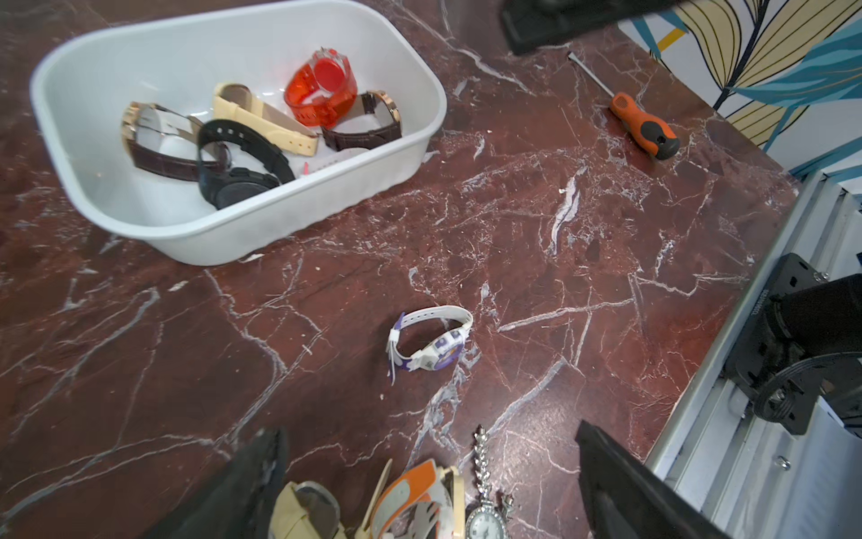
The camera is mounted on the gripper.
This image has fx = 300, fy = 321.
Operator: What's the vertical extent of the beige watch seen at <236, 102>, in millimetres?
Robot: 39 mm
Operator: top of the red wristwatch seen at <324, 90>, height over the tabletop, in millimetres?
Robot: 42 mm
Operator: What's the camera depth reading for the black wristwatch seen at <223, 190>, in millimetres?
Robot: 199 mm
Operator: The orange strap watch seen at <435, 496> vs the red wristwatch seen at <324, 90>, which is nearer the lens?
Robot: the orange strap watch
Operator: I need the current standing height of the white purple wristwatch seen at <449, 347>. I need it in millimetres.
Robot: 34 mm
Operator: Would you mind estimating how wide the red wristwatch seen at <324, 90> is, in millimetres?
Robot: 70 mm
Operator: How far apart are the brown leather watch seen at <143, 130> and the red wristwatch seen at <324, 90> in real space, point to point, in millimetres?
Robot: 141 mm
